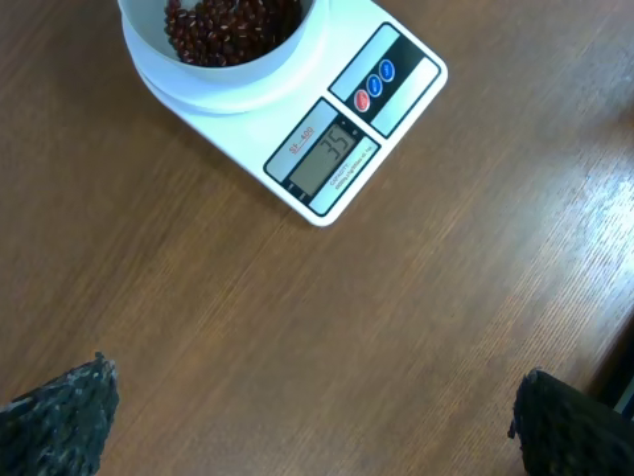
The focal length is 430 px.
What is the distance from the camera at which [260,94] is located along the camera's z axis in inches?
11.35

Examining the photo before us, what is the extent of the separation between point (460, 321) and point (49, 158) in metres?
0.330

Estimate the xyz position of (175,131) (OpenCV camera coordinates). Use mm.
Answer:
(-107, -80, 326)

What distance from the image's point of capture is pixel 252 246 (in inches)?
12.42

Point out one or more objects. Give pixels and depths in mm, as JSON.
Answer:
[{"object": "display", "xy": [325, 158], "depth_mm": 303}]

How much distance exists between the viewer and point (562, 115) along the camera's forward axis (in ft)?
1.059

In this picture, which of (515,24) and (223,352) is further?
(515,24)

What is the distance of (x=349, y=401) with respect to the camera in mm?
303

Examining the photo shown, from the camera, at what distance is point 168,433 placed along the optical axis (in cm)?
30.3

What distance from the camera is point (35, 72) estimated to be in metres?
0.334

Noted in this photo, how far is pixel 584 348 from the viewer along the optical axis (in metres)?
0.305

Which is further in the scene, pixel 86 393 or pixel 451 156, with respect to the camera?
pixel 451 156

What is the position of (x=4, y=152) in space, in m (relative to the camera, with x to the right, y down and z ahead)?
(-0.238, -0.065, 0.327)

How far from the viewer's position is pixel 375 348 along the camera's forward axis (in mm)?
307

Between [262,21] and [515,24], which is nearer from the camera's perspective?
[262,21]

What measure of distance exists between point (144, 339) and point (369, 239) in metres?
0.177

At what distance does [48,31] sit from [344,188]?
26.5 centimetres

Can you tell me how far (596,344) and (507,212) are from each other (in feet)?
0.375
